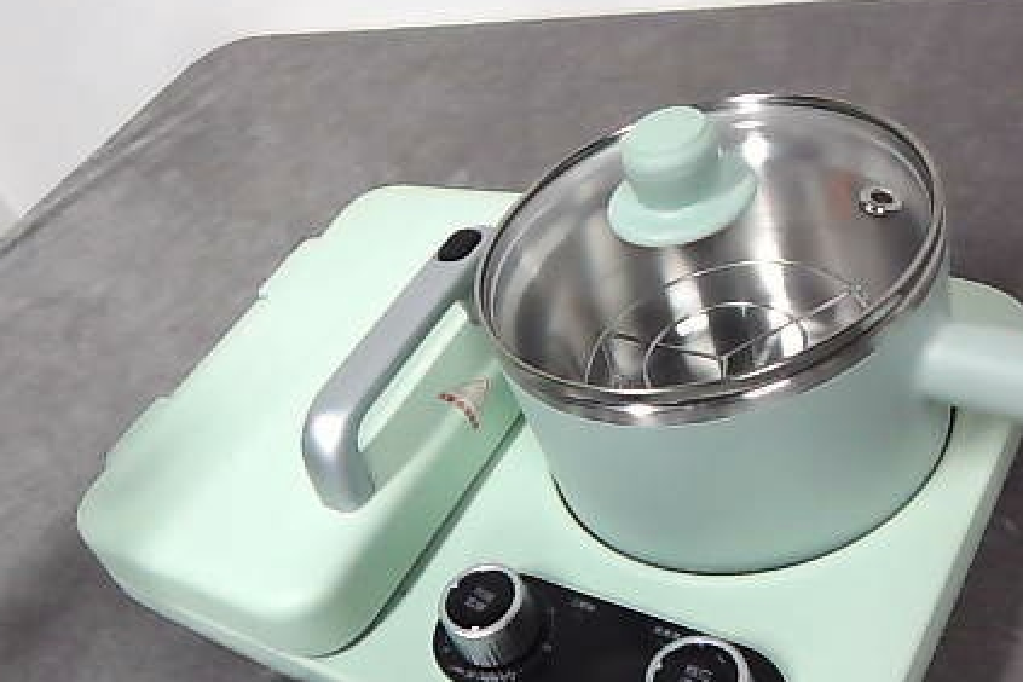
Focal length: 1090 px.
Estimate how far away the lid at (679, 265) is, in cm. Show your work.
Actual span ≈ 15.3 cm
Edge pixels: (487, 325), (937, 185)
Span in pixels = sqrt((937 - 487)^2 + (325 - 185)^2) = 471 px
Depth = focal length * actual span / span in pixels = 1090 * 15.3 / 471 = 35.4 cm
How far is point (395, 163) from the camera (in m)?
0.792
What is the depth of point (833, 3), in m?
0.723
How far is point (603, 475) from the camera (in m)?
0.376
